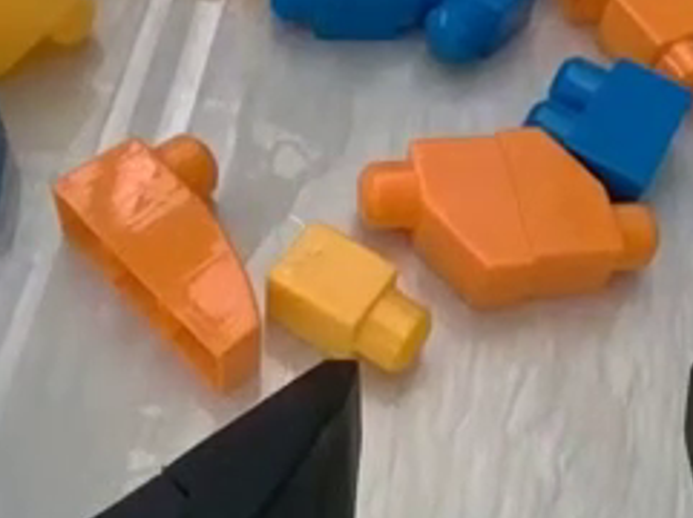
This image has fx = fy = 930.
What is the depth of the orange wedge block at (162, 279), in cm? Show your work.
Actual size ≈ 8.3 cm
Opposite edges: (123, 144), (185, 357)
Size in the image = √((185 - 123)² + (357 - 144)²) = 222 px
Distance from the camera = focal length · actual size / size in the image = 930 · 8.3 / 222 = 34.8 cm
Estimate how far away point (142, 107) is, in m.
0.403
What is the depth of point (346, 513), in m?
0.095
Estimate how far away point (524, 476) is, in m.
0.337
